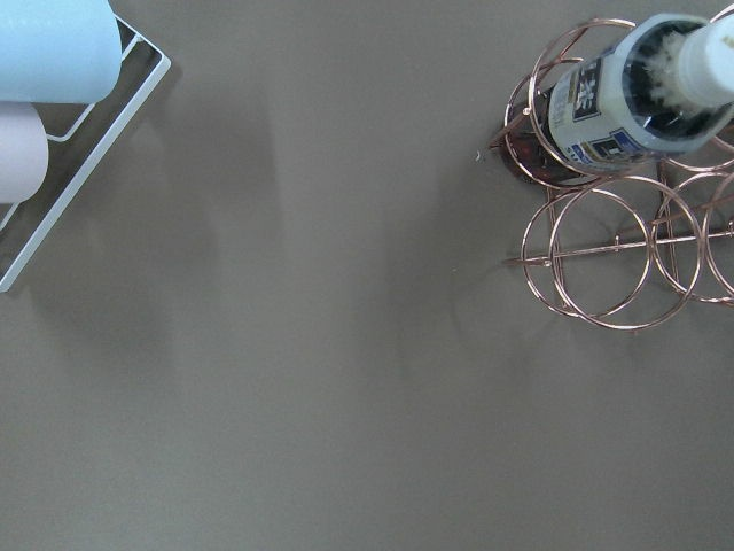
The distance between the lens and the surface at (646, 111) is 22.9 centimetres.
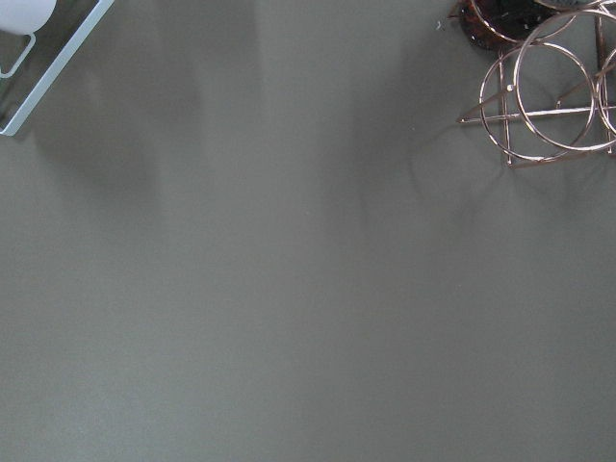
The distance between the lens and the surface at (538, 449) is 41.3 centimetres.
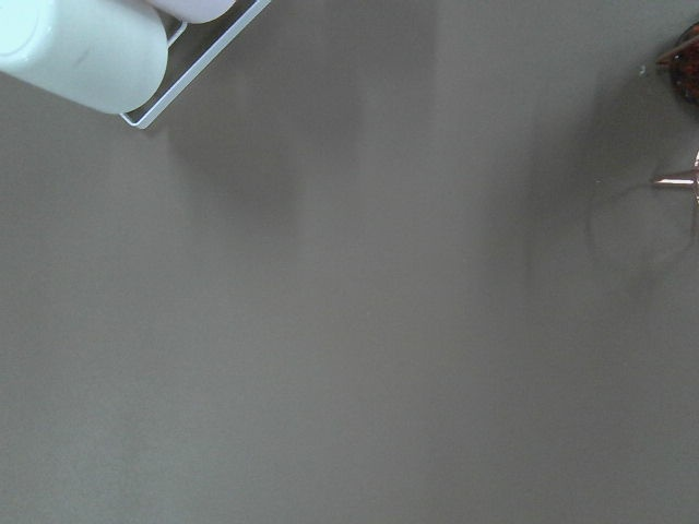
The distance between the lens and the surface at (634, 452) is 40.9 centimetres.
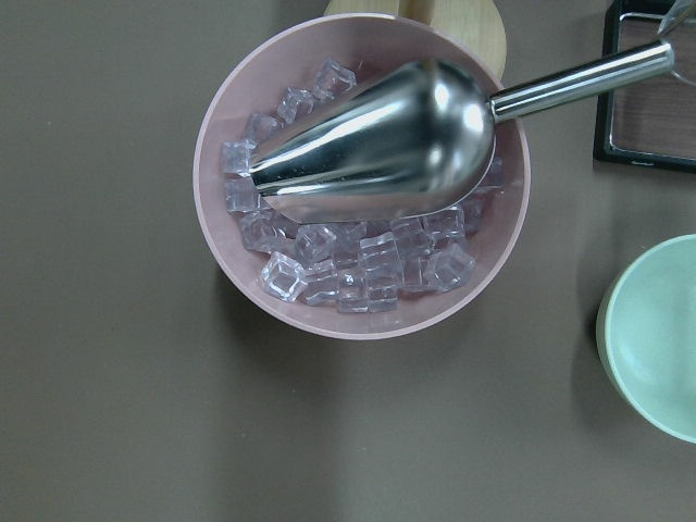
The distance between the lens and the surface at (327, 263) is 33.6 centimetres.
